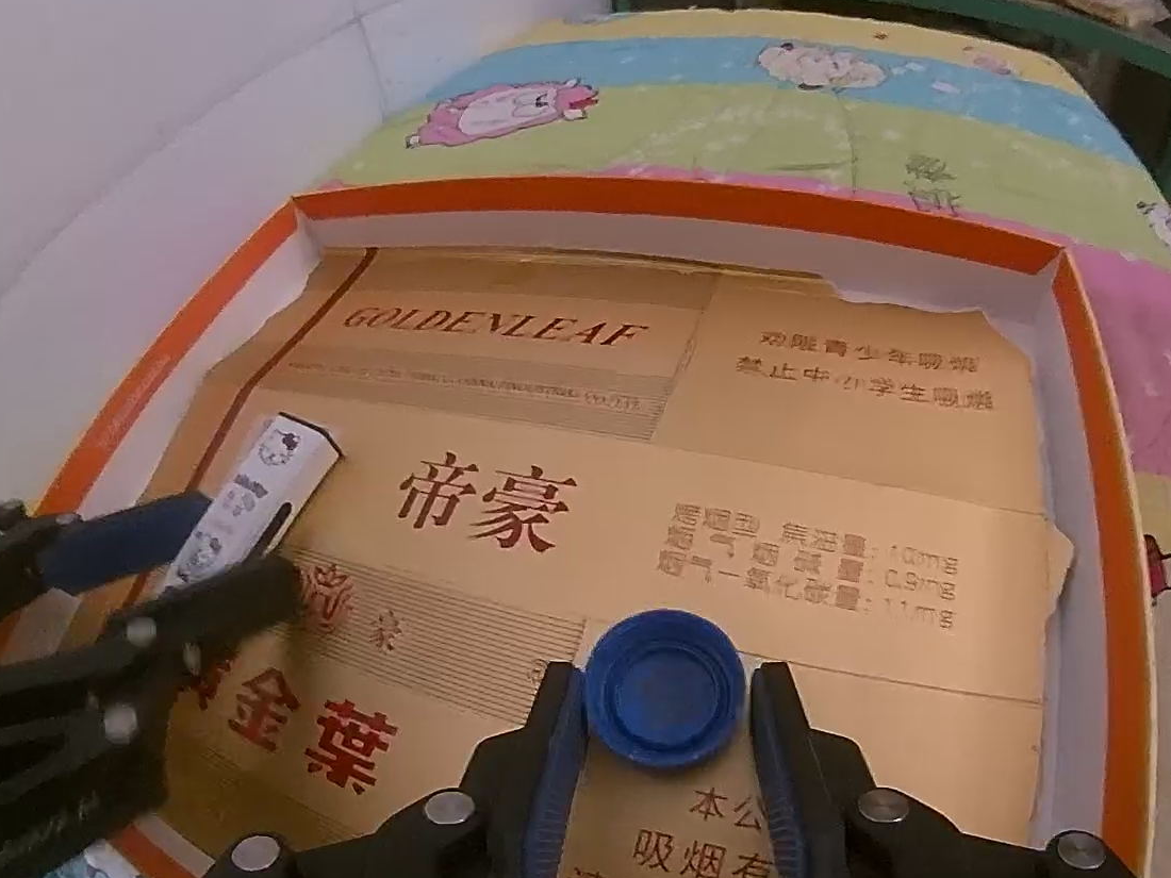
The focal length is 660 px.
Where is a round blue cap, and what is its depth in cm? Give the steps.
Pixel: (662, 688)
Edge pixels: (665, 609), (665, 771)
Size in the image = 771 − 609 = 162 px
Actual size ≈ 3.1 cm
Distance = focal length × actual size / size in the image = 660 × 3.1 / 162 = 12.6 cm
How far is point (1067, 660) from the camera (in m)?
0.125
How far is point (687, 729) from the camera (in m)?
0.119
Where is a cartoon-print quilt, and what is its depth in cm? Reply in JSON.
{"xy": [844, 100], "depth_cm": 31.3}
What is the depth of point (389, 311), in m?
0.216
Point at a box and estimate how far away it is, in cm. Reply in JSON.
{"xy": [257, 484], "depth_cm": 15.6}
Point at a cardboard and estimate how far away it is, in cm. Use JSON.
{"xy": [844, 420], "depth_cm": 16.8}
